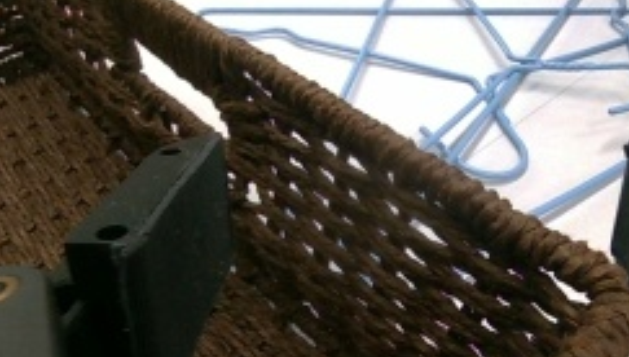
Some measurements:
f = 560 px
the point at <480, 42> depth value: 41 centimetres
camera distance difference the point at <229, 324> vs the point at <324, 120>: 8 centimetres
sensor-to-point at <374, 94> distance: 36 centimetres
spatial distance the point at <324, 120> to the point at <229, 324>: 12 centimetres
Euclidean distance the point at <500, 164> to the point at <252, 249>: 15 centimetres
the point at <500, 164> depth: 31 centimetres
